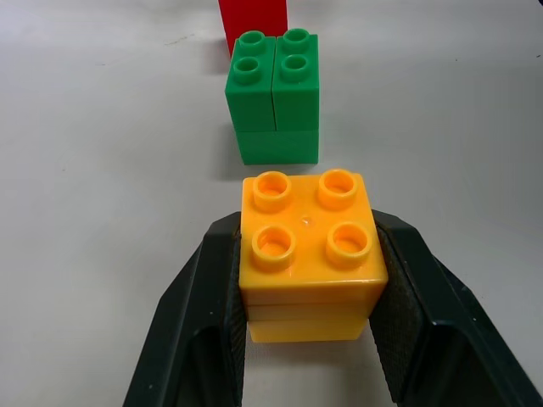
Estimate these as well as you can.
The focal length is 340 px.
between the surface at (363, 149) and the surface at (385, 314) which is further from camera
surface at (363, 149)
Could you check which is nearer to the camera, the surface at (339, 303) or the surface at (328, 143)?
surface at (339, 303)
how about the surface at (288, 202), is it farther than 19 cm from the camera
Nope.
what depth is the surface at (165, 52) at
(in cm) Just the number.
20.8
Estimate the real-world distance between the surface at (288, 202) and the surface at (318, 341). (in cm) Just the number.
4.1
